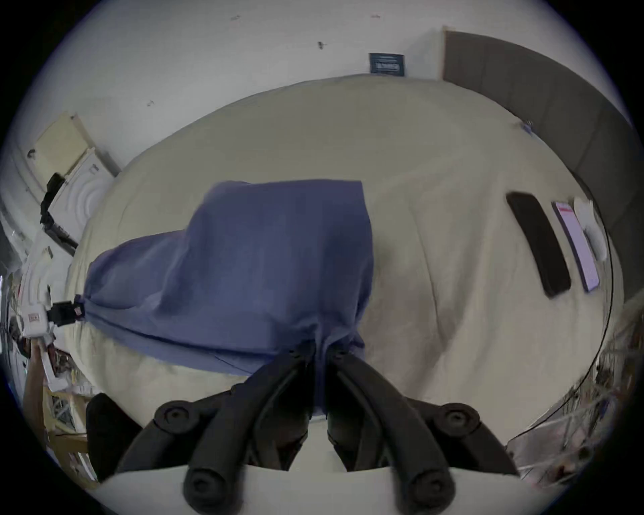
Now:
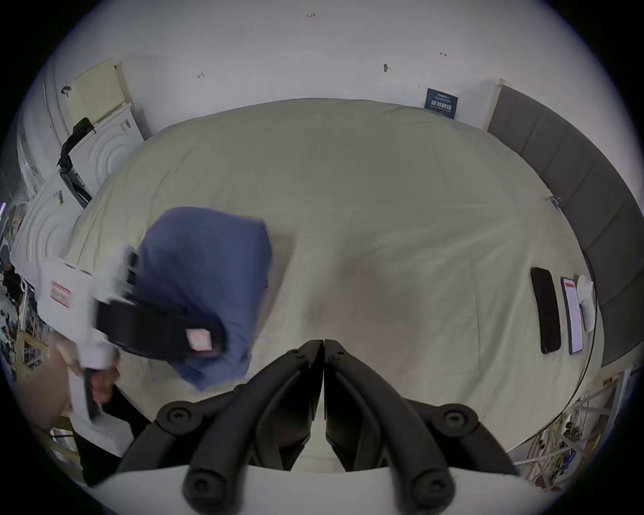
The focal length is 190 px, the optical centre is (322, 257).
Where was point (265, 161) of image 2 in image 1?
[200, 165]
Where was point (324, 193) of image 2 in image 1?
[243, 175]
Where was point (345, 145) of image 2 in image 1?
[272, 126]
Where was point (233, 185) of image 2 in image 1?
[174, 194]
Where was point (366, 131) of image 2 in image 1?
[297, 107]
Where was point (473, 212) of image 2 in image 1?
[412, 148]
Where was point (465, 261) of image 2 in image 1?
[401, 199]
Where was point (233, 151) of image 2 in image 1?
[178, 164]
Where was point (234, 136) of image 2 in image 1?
[181, 150]
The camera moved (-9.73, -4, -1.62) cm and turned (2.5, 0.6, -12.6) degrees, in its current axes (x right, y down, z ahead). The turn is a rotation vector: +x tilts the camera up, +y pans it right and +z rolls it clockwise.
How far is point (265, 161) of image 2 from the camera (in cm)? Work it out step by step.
In image 1: (200, 165)
Lens distortion: too large to triangulate
Depth ≈ 33.8 cm
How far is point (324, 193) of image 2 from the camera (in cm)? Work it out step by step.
In image 1: (243, 175)
Lens distortion: too large to triangulate
Depth ≈ 27.7 cm
